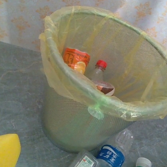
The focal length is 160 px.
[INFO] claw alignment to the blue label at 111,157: 3.8 centimetres to the right, 26.7 centimetres down.
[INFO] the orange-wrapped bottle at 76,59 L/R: Left.
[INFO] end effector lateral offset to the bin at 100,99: 0.5 centimetres to the right.
